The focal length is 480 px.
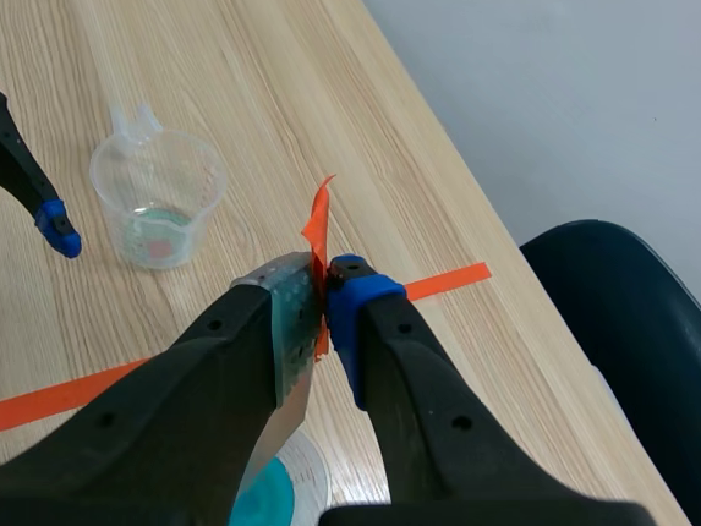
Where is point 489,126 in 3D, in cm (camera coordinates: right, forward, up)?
(30.0, 101.6, 29.4)

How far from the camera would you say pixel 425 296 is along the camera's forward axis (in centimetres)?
48.5

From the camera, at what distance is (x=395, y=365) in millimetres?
80

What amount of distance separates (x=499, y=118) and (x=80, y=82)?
2.582 ft

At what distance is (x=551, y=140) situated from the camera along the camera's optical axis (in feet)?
3.315

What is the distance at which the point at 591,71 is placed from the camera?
2.869ft

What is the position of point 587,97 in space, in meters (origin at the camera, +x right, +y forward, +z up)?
(0.467, 0.916, 0.327)

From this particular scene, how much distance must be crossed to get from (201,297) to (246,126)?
0.211 m

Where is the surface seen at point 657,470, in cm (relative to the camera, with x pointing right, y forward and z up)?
(33.5, 50.2, -22.7)

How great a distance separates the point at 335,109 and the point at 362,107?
0.131ft

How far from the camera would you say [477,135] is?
1040 millimetres

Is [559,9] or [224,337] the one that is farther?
[559,9]

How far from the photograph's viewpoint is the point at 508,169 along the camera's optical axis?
1099mm

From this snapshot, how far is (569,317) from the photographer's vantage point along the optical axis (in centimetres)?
55.7

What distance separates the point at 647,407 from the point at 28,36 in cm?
76.0

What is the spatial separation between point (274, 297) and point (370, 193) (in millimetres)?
438

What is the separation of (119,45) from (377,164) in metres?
0.308

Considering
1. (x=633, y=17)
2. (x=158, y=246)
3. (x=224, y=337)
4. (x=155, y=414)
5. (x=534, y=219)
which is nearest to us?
(x=155, y=414)

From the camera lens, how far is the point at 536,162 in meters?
1.064

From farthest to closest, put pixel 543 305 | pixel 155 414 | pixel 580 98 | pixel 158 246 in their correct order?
pixel 580 98 > pixel 543 305 > pixel 158 246 > pixel 155 414

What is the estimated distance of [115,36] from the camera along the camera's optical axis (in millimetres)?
528

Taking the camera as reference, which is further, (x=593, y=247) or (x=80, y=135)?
(x=593, y=247)

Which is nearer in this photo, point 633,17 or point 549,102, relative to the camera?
point 633,17
